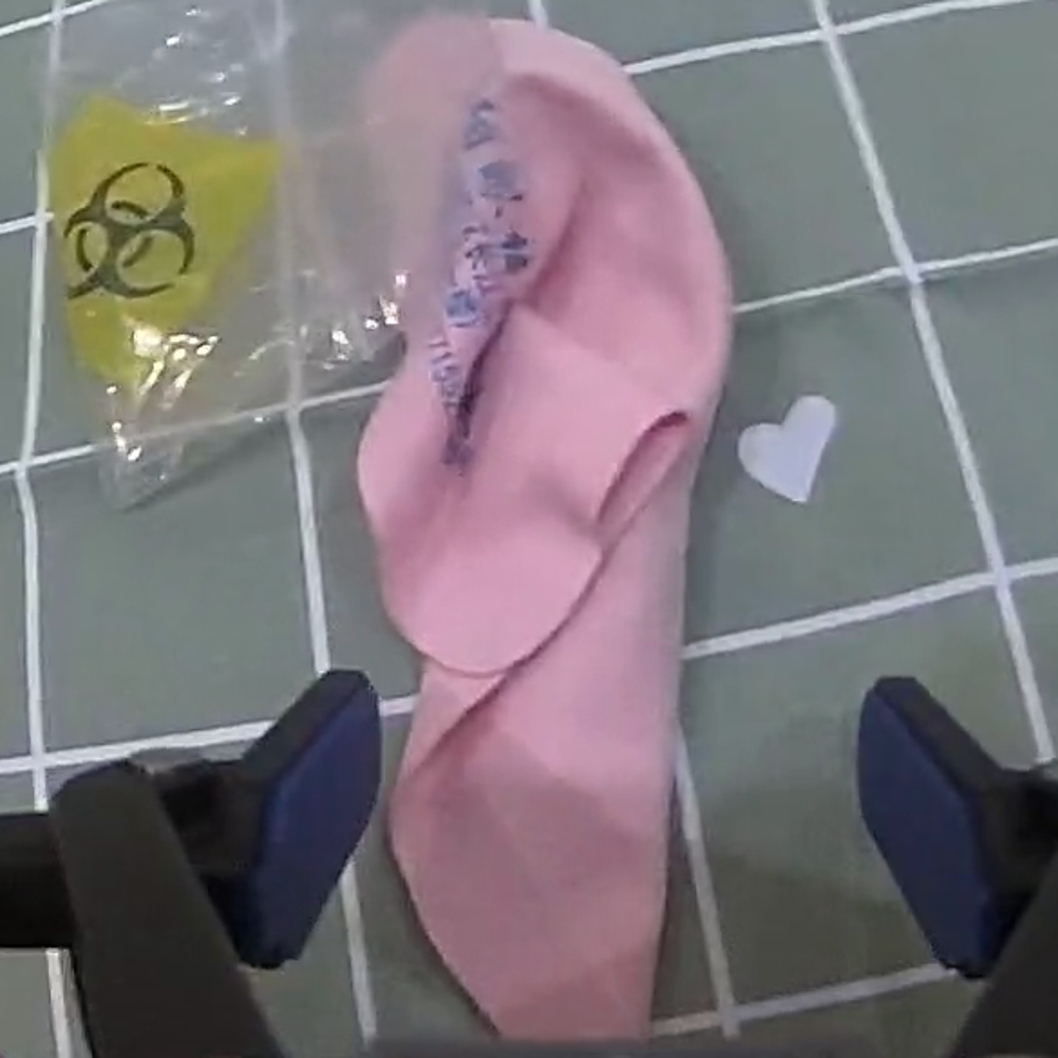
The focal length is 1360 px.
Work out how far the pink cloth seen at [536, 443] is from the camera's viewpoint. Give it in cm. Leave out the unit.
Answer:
17.0
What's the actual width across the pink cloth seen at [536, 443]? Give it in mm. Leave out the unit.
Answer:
41
